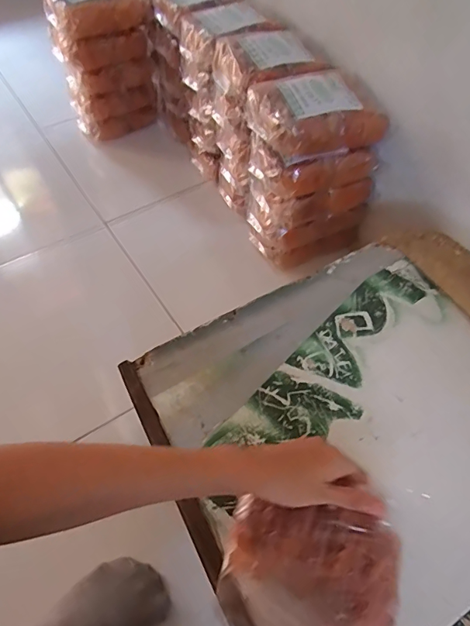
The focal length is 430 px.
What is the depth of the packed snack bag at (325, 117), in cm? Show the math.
Edges: (265, 142), (383, 114)
Real size ~ 18.1 cm
Size in the image = sqrt((383 - 265)**2 + (142 - 114)**2) = 121 px
Depth = focal length * real size / size in the image = 430 * 18.1 / 121 = 64.3 cm
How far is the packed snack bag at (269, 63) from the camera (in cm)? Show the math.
Edges: (213, 79), (308, 49)
Real size ~ 16.3 cm
Size in the image = sqrt((308 - 213)**2 + (79 - 49)**2) = 100 px
Depth = focal length * real size / size in the image = 430 * 16.3 / 100 = 70.1 cm
